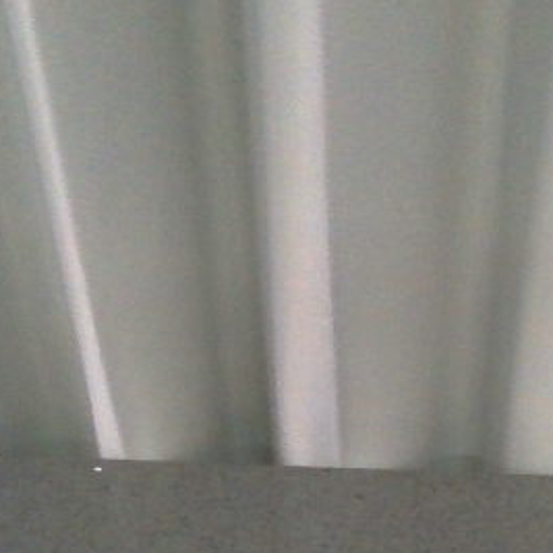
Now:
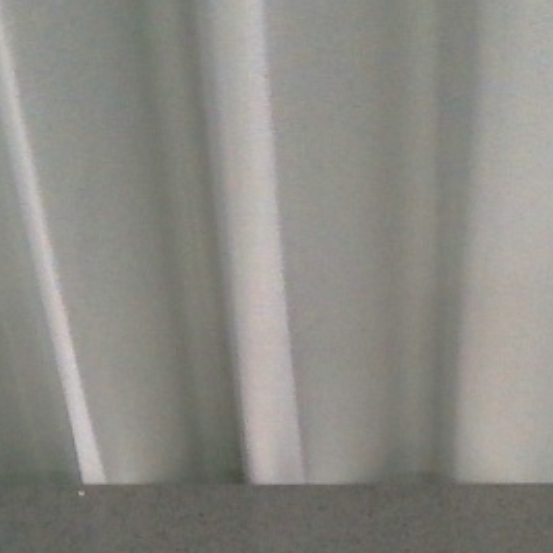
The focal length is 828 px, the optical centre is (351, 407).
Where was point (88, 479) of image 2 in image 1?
[105, 453]
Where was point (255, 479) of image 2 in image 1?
[287, 460]
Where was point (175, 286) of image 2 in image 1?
[205, 247]
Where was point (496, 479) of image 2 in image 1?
[550, 470]
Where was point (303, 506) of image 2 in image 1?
[339, 493]
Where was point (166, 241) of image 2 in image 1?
[198, 196]
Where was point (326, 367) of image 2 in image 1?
[370, 342]
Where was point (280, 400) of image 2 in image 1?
[318, 377]
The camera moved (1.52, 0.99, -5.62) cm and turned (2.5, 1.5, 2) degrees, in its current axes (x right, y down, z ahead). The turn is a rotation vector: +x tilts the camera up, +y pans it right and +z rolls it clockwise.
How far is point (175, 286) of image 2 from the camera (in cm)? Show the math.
Match in image 1: (205, 247)
Lens distortion: small
Without the rotation = (205, 247) rotated by (-2.5, -1.5, -2) degrees = (179, 289)
Shift in x = 179 − 175 = 4 px, too small to triangulate
Estimated depth ≈ 59.8 cm
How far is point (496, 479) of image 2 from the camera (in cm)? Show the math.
Match in image 1: (550, 470)
Lens distortion: small
Without the rotation = (550, 470) rotated by (-2.5, -1.5, -2) degrees = (531, 499)
Shift in x = 531 − 496 = 35 px
Pixels from centre = 531 − 351 = 180 px
Depth = (focal length × move right − pixels from centre × move ahead) / shift = (828 × 1.52 − 180 × (-5.62)) / 35 = (1258.56 − (-1011.6)) / 35 = 2270.16 / 35 = 64.9 cm
